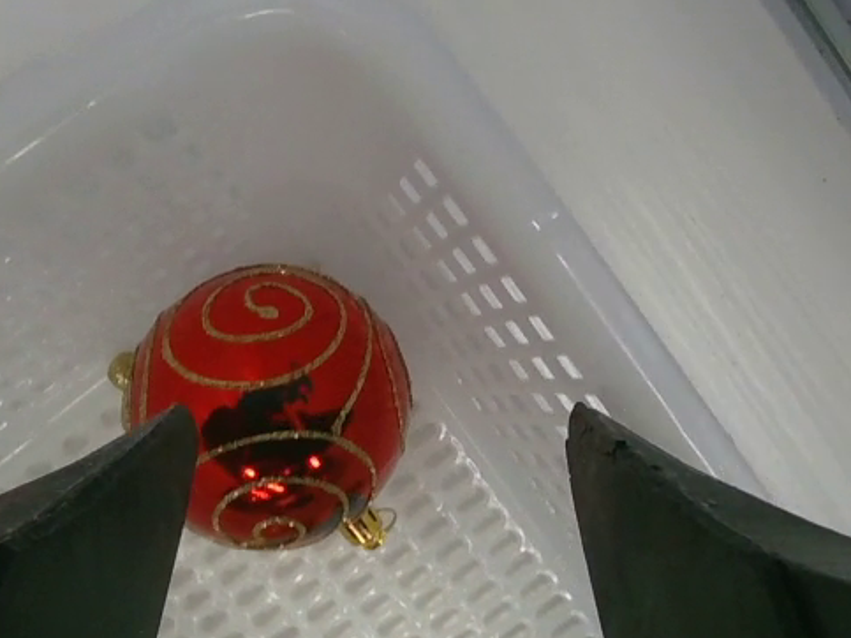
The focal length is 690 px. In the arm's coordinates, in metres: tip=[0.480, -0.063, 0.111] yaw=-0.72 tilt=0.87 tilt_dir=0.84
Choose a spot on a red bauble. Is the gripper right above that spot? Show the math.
Red bauble: pixel (288, 372)
Where the gripper would land: (383, 410)
Error right in the image ~ -0.023 m
Error up in the image ~ 0.010 m
Image right, in the arm's axes = (cos(yaw), sin(yaw)) = (cos(-0.72), sin(-0.72)) = (0.752, -0.659)
Image up, in the arm's axes = (-sin(yaw), cos(yaw)) = (0.659, 0.752)
Move = error right * image right + error up * image up = -0.023 * (0.752, -0.659) + 0.010 * (0.659, 0.752) = (-0.011, 0.023) m
New position = tip + move = (0.480, -0.063) + (-0.011, 0.023) = (0.469, -0.040) m
Length of the move = sqrt((-0.011)**2 + 0.023**2) = 0.025 m
Lined up (within 0.02 m)? 0.025 >= 0.02, so no
